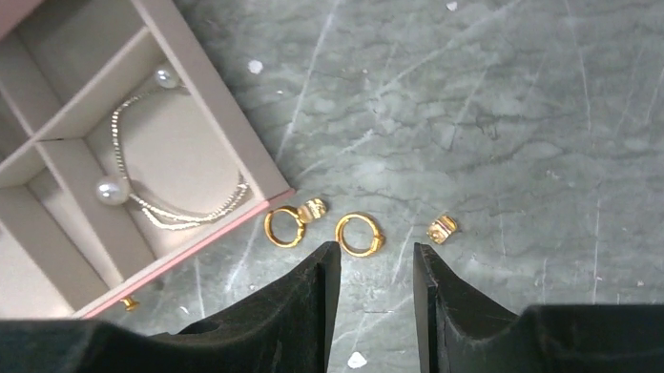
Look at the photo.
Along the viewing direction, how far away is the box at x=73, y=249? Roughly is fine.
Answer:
approximately 23 cm
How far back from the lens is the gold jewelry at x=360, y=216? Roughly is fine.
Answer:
approximately 20 cm
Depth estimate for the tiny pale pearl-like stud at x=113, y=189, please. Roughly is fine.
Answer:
approximately 21 cm
